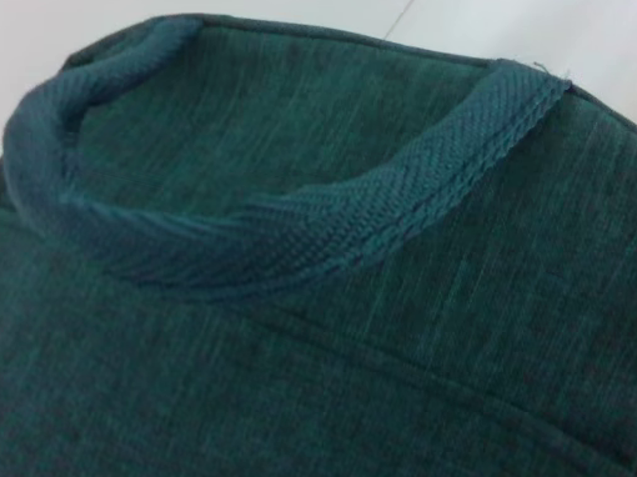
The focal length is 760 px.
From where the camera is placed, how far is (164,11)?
48.6cm

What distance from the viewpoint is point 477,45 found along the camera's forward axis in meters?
0.817

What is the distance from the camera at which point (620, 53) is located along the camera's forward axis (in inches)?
45.87

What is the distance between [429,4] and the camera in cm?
70.3

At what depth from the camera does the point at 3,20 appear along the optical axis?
1.345 feet

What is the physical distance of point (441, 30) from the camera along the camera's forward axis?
2.448 feet

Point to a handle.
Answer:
[299, 214]

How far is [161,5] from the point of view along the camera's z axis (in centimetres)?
48.1
